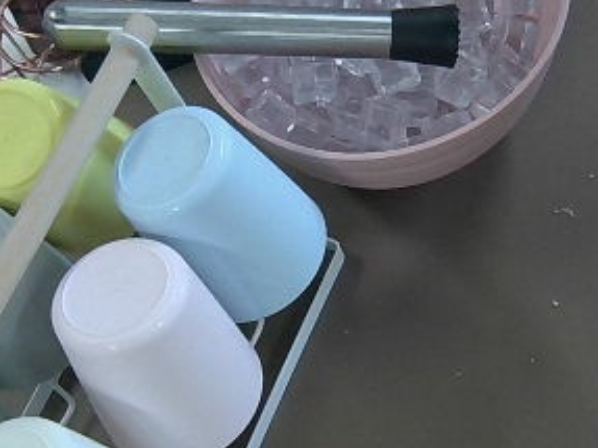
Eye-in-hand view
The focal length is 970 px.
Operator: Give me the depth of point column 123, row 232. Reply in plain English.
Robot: The camera depth at point column 123, row 232 is 46.4 centimeters.
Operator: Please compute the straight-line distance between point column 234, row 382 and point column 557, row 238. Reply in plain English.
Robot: Taking depth into account, point column 234, row 382 and point column 557, row 238 are 21.1 centimeters apart.
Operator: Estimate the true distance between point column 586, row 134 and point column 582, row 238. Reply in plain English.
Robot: Measured point to point, point column 586, row 134 and point column 582, row 238 are 6.7 centimeters apart.
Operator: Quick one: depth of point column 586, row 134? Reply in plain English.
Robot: The estimated depth of point column 586, row 134 from the camera is 55.1 centimeters.
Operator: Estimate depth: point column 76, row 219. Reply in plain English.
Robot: In this image, the depth of point column 76, row 219 is roughly 45.5 centimeters.
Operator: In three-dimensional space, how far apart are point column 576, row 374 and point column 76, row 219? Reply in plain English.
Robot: Between point column 576, row 374 and point column 76, row 219, the distance is 25.9 centimeters.
